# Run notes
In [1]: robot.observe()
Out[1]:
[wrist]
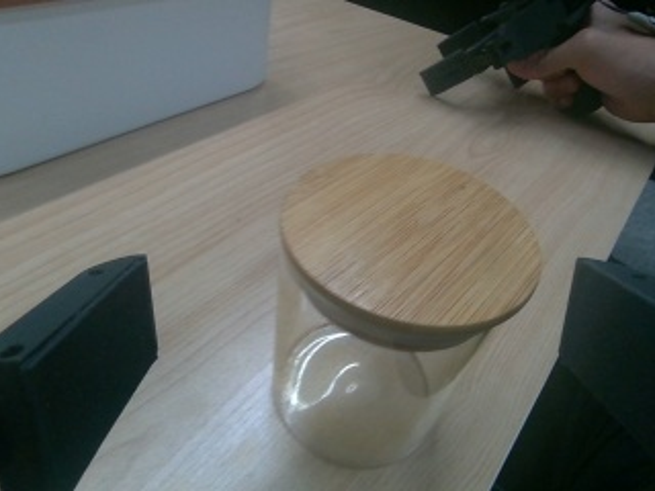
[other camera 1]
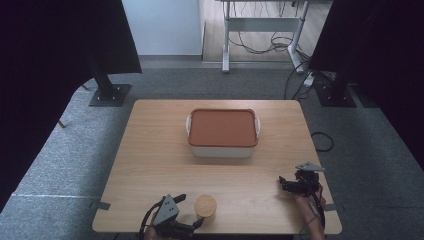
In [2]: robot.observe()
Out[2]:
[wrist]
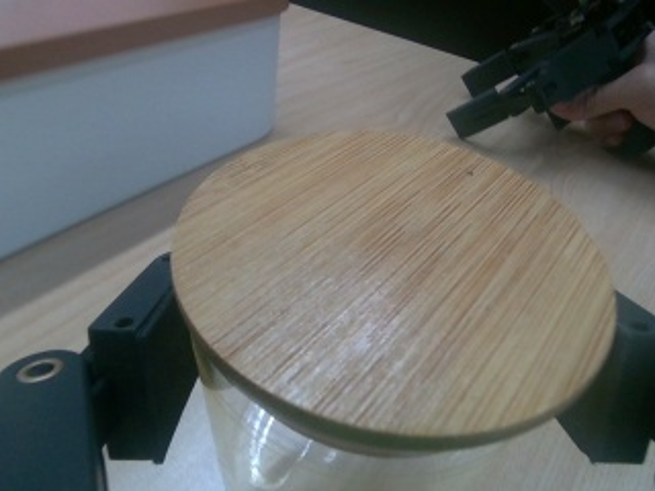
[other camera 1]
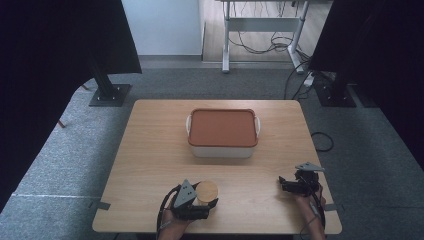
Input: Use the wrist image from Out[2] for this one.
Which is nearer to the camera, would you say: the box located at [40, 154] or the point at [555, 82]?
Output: The box located at [40, 154].
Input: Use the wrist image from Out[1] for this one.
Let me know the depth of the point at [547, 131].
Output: Approximately 14.3 inches.
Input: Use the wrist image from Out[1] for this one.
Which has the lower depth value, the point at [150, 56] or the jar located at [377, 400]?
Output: The jar located at [377, 400].
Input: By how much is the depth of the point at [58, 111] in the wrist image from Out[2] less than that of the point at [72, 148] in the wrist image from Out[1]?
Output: 2.5 inches.
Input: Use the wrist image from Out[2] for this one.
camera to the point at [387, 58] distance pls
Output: Approximately 18.2 inches.
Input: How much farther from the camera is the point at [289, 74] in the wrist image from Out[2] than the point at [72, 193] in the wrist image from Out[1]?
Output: 6.8 inches.
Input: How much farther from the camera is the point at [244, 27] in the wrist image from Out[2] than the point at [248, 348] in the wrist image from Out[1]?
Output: 2.8 inches.
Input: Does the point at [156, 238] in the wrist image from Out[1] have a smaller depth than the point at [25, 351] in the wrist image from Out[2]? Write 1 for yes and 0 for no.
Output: 0
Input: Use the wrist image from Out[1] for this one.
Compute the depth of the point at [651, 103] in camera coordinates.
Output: Approximately 12.7 inches.
